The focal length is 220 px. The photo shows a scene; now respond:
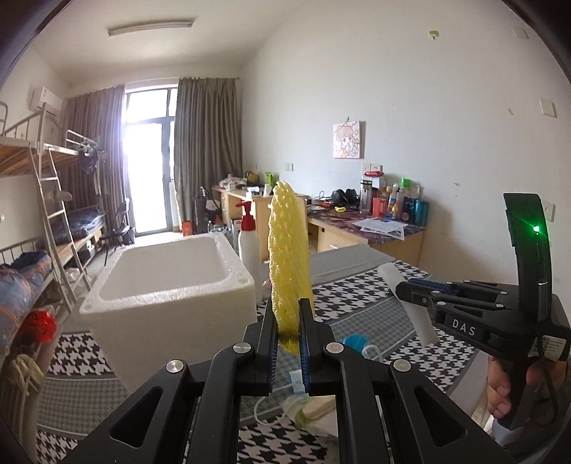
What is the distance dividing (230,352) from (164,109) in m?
4.172

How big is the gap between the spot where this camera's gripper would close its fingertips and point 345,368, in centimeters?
6.9

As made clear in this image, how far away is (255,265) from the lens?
404 mm

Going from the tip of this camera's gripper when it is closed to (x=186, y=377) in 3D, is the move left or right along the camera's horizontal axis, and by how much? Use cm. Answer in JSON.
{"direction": "left", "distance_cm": 3.5}

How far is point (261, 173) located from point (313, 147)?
1.266 meters

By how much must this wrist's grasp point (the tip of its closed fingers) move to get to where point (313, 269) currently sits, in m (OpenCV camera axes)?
(0.072, 0.020, 0.455)

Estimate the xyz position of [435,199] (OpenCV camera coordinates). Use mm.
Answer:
(859, -287, 1042)

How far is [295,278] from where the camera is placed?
0.361ft

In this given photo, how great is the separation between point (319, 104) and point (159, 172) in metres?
2.834

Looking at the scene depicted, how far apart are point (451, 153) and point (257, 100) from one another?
111.41 inches

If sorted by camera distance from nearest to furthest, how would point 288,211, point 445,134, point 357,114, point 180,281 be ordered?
point 288,211, point 180,281, point 445,134, point 357,114

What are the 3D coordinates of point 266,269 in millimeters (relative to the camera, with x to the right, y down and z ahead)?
(-55, 54, 583)

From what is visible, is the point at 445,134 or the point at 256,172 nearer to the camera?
the point at 445,134

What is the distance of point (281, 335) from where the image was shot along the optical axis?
9.9 centimetres

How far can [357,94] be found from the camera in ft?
4.294

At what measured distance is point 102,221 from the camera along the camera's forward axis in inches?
97.45

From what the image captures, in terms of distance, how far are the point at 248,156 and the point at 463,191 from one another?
3162mm

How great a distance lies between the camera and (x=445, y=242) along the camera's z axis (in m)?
1.025

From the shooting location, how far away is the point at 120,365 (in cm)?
14.8

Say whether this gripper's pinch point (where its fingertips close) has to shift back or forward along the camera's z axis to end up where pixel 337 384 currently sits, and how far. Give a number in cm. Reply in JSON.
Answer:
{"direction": "back", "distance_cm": 6.7}

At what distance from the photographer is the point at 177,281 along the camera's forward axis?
0.998 feet

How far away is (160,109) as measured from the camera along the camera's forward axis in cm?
273.1

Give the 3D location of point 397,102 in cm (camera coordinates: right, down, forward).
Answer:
(71.5, -94.9, 105.6)

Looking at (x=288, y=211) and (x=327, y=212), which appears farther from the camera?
(x=327, y=212)

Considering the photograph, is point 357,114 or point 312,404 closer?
point 312,404

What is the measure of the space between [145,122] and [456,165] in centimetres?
411.6

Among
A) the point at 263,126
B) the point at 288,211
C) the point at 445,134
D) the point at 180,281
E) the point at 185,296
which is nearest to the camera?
the point at 288,211
